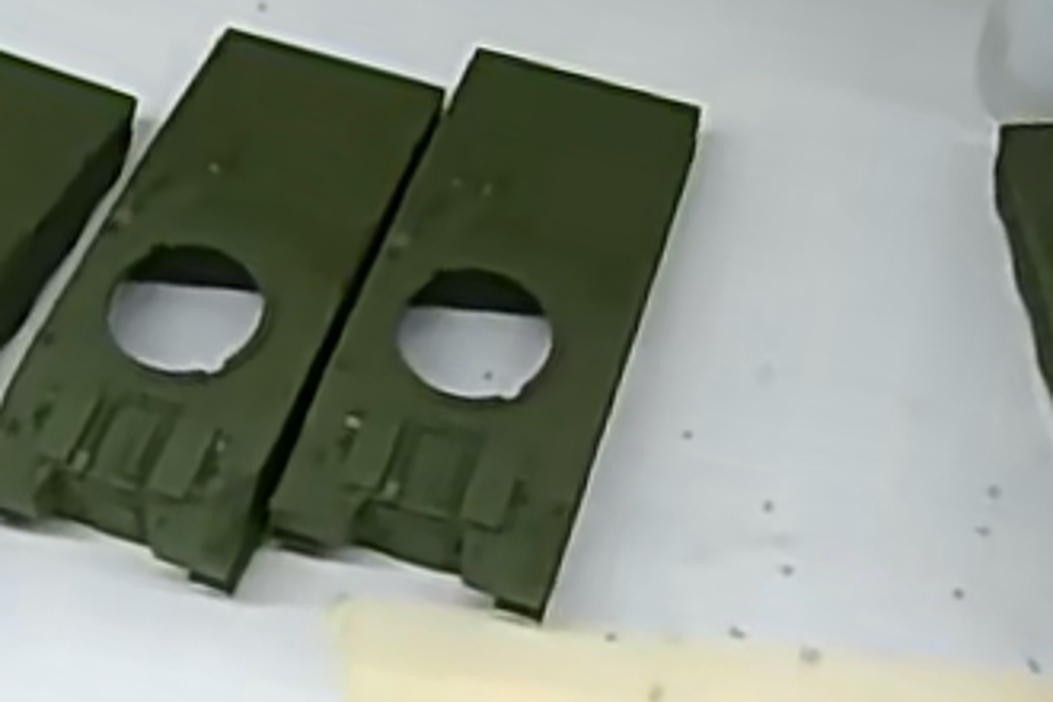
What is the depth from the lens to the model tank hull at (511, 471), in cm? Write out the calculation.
Opposite edges: (573, 71), (410, 562)
Physical size across the view ≈ 9.1 cm
Size in pixels = √((573 − 410)² + (562 − 71)²) = 517 px
Focal length ≈ 1830 px
Depth = focal length × physical size ÷ size in pixels = 1830 × 9.1 ÷ 517 = 32.2 cm
